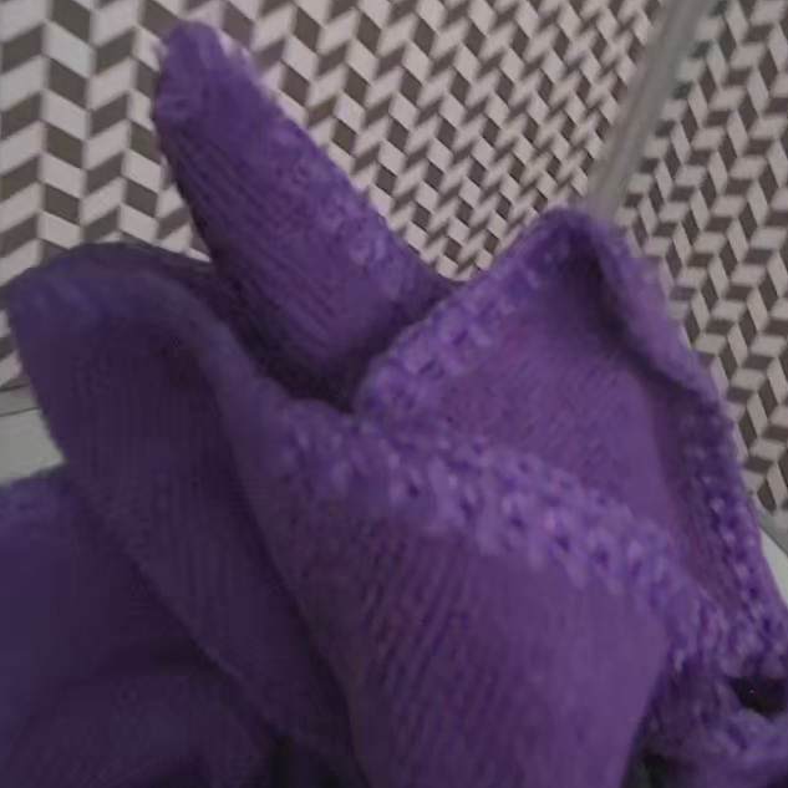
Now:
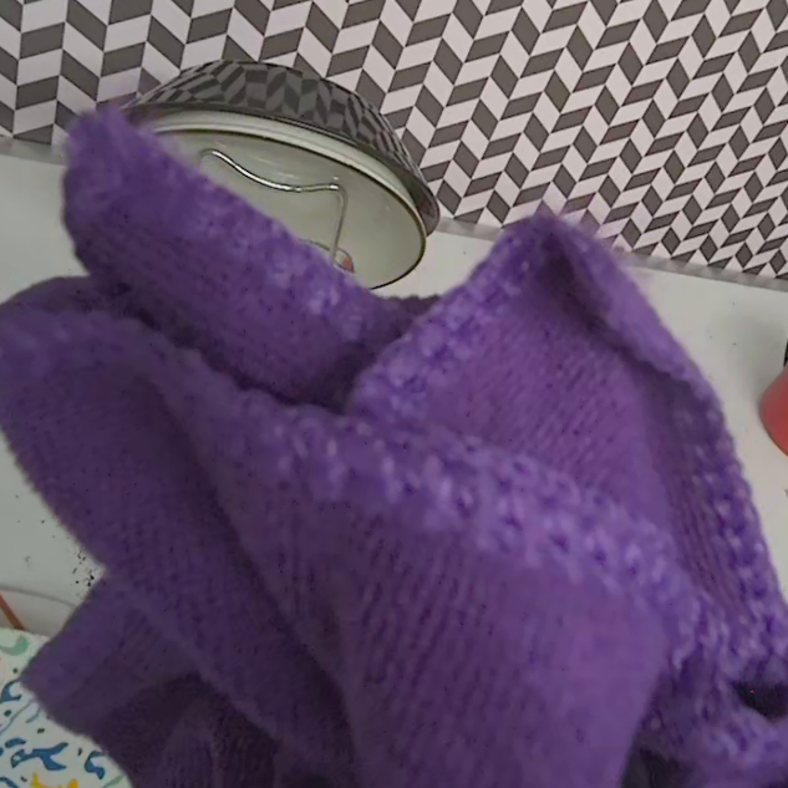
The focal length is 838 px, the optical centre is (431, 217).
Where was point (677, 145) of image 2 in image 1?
hidden
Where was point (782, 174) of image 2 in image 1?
[438, 227]
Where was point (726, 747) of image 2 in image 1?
on the gripper
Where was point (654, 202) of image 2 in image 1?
hidden
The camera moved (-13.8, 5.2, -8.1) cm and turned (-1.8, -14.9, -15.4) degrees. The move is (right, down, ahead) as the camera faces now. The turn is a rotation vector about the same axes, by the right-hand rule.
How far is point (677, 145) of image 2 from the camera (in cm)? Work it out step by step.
Match in image 1: hidden, so can't triangulate
Depth ≈ 74.6 cm
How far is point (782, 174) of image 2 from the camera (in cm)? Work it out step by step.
Match in image 1: (438, 227)
Lens distortion: small
With the camera's turn undone = (438, 227) rotated by (1.8, 14.9, 15.4) degrees = (659, 232)
Parallax in x = 659 - 782 = -123 px
Pixels from centre = 659 - 431 = 228 px
Depth = (focal length * move right - pixels from centre * move ahead) / parallax = (838 * (-13.8) - 228 * (-8.1)) / (-123) = (-11564.4 - (-1846.8)) / (-123) = -9717.6 / (-123) = 79.0 cm
